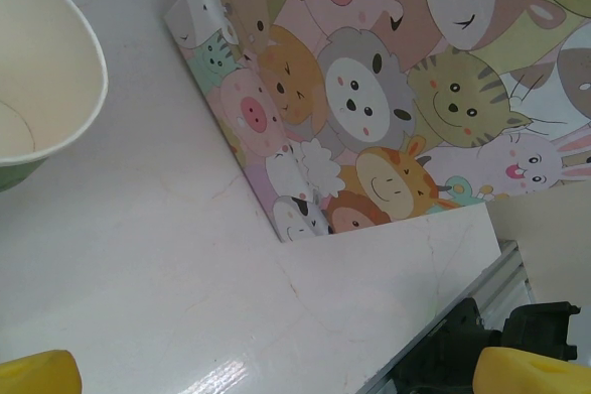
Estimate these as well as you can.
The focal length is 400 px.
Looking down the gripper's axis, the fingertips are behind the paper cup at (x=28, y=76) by 15.1 cm.
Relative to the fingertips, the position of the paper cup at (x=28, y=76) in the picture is higher.
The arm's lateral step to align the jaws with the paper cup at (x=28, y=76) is 13.0 cm left.
